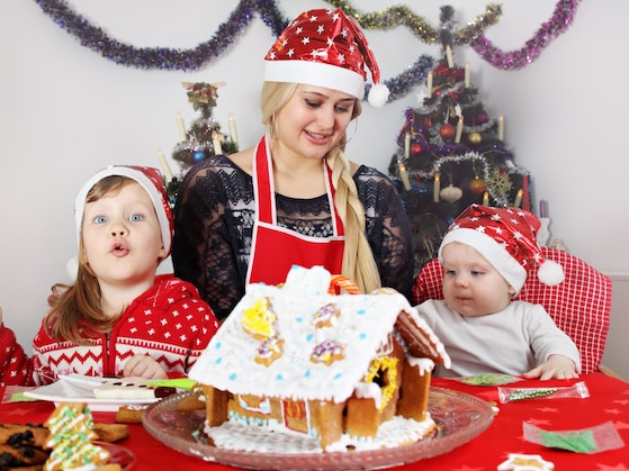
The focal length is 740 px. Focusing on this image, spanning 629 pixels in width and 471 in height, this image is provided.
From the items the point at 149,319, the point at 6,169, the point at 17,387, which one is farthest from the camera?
the point at 6,169

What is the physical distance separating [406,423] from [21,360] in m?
1.06

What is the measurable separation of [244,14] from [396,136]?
1226mm

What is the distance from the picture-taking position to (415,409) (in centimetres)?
101

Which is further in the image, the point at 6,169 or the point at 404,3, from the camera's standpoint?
the point at 404,3

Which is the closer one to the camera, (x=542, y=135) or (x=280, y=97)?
(x=280, y=97)

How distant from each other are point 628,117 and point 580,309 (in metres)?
1.75

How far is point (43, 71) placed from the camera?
390 cm

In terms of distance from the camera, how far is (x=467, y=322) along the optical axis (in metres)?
2.06

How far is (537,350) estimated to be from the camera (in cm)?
190

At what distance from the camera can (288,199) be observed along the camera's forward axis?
7.18ft

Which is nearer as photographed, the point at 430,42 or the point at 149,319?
the point at 149,319

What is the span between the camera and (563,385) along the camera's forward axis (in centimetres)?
139

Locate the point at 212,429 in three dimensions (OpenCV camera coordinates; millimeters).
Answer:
(-139, 264, 1008)

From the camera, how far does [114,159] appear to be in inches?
161

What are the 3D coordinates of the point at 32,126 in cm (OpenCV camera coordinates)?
(-148, -57, 387)

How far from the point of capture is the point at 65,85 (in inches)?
156

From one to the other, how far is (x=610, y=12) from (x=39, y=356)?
311 cm

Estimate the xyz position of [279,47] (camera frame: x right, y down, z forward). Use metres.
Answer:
(-0.10, -0.55, 2.18)

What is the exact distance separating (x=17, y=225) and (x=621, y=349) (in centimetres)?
307

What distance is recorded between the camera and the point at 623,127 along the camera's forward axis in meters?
3.49

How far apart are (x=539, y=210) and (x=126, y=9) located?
258 centimetres

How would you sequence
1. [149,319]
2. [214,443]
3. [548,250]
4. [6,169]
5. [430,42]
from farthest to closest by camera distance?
[430,42]
[6,169]
[548,250]
[149,319]
[214,443]
